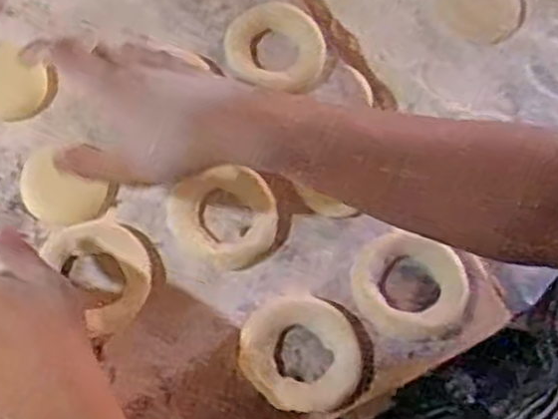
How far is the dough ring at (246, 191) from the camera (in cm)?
54.9
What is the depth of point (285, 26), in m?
0.58
